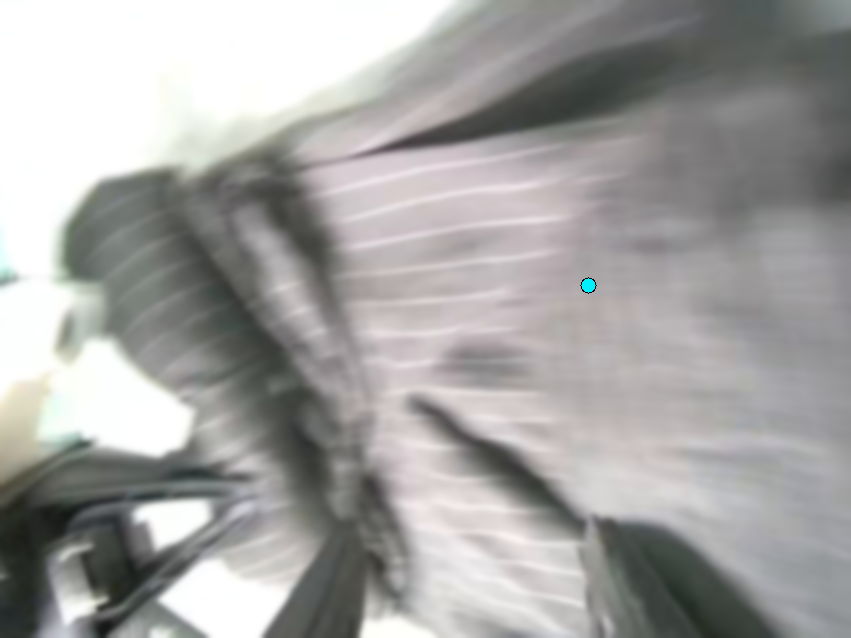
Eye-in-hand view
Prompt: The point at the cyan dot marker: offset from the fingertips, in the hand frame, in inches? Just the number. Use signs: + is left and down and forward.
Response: (-1.6, -0.3, 3.1)

